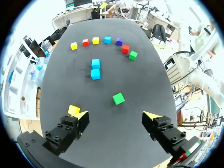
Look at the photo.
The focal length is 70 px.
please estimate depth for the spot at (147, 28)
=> 55.0in
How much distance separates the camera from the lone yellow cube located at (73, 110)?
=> 8.1in
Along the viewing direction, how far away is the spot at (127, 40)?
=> 15.0in
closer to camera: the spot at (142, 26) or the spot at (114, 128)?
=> The spot at (114, 128)
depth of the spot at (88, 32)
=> 15.6in
